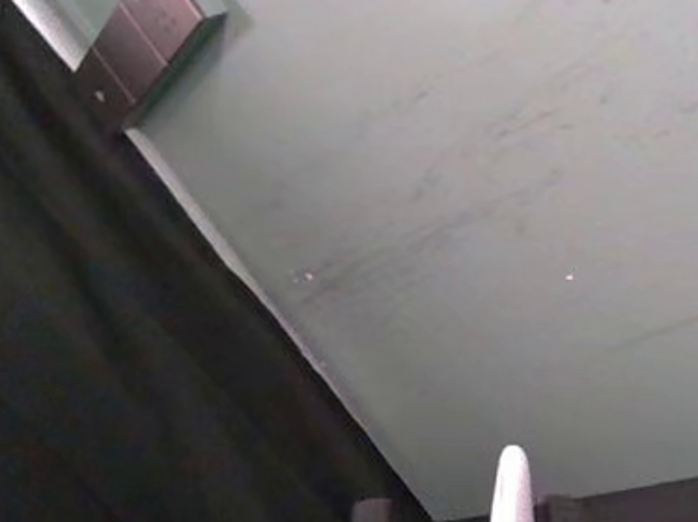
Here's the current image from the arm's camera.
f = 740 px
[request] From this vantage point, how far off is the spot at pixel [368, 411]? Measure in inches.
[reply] 40.5 inches
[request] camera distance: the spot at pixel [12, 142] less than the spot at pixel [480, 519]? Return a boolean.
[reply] False
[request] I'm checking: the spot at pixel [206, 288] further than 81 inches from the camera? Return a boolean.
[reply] False
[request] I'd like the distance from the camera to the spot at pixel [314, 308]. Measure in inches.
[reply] 38.9 inches
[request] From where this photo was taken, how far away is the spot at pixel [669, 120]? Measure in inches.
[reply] 24.1 inches
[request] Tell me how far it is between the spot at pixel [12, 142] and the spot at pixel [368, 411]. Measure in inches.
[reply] 22.9 inches
